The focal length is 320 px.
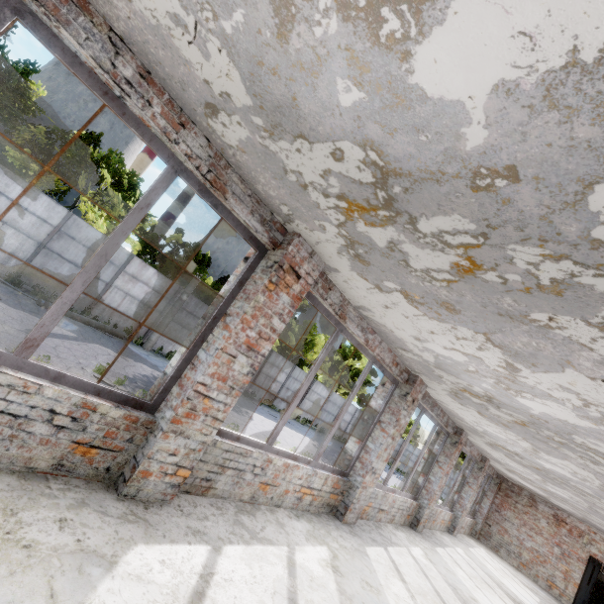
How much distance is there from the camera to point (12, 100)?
15761 millimetres

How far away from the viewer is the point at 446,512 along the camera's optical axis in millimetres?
11155

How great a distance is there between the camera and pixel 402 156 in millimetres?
1835

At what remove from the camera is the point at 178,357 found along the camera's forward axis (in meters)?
3.65

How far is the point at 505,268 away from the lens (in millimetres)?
2164

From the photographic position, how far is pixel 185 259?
22501mm

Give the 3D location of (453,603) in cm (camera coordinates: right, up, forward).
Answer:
(270, -536, 552)

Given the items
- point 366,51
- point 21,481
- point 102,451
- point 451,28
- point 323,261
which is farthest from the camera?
point 323,261

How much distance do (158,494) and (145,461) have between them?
47 centimetres

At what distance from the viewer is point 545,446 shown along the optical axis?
226 inches

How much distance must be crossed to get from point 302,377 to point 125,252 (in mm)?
16404

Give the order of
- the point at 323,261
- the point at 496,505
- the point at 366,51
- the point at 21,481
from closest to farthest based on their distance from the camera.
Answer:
the point at 366,51
the point at 21,481
the point at 323,261
the point at 496,505

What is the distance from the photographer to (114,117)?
68.2m

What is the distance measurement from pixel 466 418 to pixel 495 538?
1215cm

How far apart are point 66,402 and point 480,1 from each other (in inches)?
141

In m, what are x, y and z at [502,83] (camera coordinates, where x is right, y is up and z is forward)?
(0.78, 0.85, 1.24)

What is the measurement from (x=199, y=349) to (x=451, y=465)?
30.8ft

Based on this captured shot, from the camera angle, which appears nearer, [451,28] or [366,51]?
[451,28]

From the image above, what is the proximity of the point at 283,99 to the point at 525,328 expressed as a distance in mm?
2581

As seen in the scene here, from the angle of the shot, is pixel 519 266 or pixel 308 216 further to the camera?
pixel 308 216

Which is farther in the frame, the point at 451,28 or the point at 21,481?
the point at 21,481

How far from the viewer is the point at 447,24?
3.88ft

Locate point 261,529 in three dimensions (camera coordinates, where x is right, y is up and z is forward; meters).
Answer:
(-0.51, -2.90, 3.98)
